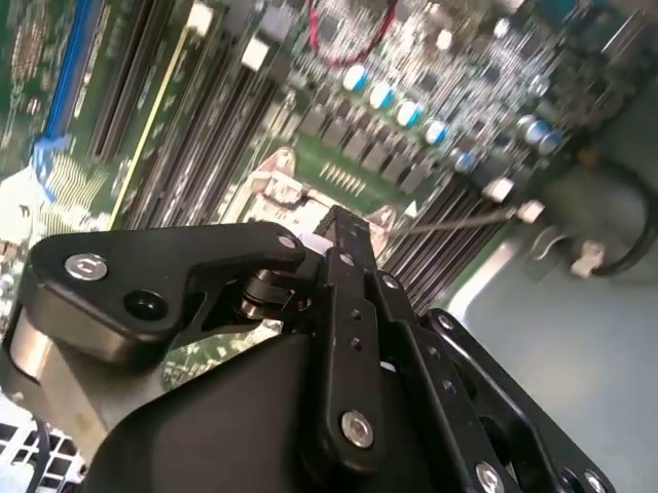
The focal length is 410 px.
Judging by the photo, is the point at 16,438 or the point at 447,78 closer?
the point at 447,78

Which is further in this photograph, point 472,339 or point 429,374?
point 472,339

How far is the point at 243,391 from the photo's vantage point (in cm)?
6.7

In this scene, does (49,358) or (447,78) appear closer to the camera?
(49,358)

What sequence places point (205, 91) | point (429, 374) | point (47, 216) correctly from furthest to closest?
point (47, 216) > point (205, 91) > point (429, 374)

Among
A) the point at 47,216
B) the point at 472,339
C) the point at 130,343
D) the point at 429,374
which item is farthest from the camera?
the point at 47,216

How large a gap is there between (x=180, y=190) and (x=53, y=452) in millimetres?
221

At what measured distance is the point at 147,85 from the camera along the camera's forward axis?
0.156 meters

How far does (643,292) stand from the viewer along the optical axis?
0.473ft

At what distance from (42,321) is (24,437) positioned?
279 millimetres

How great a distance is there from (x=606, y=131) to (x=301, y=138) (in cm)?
13.4

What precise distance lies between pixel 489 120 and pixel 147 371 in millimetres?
166

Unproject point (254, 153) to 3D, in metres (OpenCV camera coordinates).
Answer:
(-0.032, -0.040, 0.176)

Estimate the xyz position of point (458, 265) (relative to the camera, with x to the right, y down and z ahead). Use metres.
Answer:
(0.069, 0.011, 0.215)

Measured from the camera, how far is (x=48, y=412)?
0.069 metres

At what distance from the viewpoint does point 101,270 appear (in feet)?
0.220

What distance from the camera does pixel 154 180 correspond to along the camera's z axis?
0.176 m

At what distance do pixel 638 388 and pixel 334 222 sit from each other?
0.115 m

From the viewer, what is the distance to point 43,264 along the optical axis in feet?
0.203

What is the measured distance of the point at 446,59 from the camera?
16.2 cm

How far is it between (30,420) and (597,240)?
1.149ft

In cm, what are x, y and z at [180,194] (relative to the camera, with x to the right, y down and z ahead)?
(-6.6, -2.3, 18.2)

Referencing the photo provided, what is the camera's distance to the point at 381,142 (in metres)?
0.176
